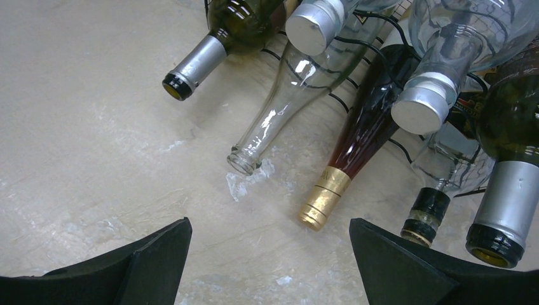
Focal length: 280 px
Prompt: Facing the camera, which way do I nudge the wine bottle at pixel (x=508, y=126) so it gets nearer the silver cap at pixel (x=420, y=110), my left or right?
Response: right

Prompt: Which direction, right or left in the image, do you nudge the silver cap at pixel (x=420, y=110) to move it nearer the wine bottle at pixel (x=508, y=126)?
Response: right

